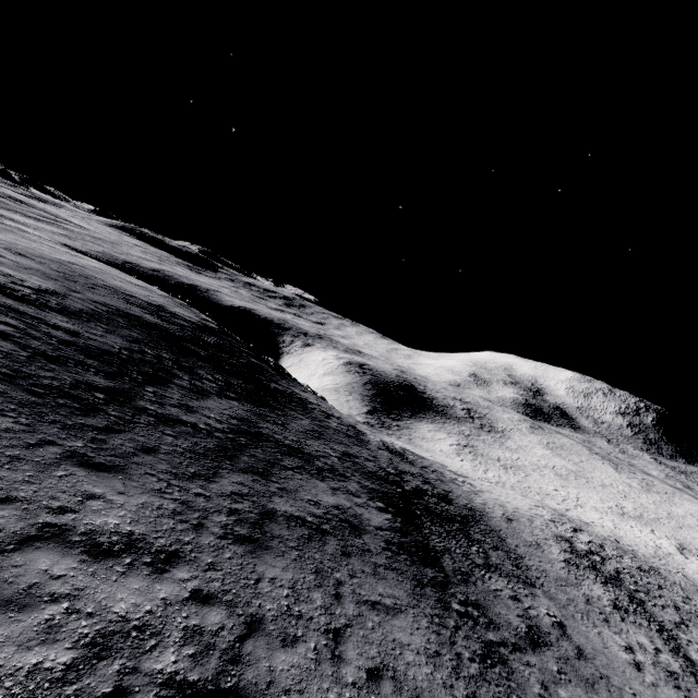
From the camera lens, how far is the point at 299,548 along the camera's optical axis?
10.4m

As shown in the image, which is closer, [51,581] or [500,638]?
[51,581]

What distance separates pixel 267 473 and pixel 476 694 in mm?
8869

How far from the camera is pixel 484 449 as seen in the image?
7594 centimetres

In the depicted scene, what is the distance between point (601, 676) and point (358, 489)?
11859 millimetres

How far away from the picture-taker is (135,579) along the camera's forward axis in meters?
6.43

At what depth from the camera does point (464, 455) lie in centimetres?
6838

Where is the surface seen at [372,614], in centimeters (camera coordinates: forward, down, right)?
(954, 726, 64)

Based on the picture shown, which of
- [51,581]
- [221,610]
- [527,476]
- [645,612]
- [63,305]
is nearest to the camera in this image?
[51,581]

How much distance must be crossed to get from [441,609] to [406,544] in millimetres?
3361

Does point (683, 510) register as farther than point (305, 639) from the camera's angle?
Yes

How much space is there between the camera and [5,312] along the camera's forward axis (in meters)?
13.0

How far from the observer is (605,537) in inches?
1500

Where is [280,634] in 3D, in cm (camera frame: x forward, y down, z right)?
(718, 587, -140)

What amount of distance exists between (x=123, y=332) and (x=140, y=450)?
1035cm

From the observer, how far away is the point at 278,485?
13227 mm

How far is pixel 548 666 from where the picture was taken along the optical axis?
12453mm

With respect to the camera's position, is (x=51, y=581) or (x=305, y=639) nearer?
(x=51, y=581)

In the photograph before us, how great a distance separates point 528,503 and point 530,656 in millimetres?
29601

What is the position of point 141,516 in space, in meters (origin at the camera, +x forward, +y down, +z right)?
(7.91, 3.79, -4.71)

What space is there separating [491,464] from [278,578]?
220 feet

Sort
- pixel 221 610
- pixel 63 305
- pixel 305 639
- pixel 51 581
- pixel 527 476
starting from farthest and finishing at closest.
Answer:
pixel 527 476
pixel 63 305
pixel 305 639
pixel 221 610
pixel 51 581

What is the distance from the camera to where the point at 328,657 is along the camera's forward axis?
7352mm
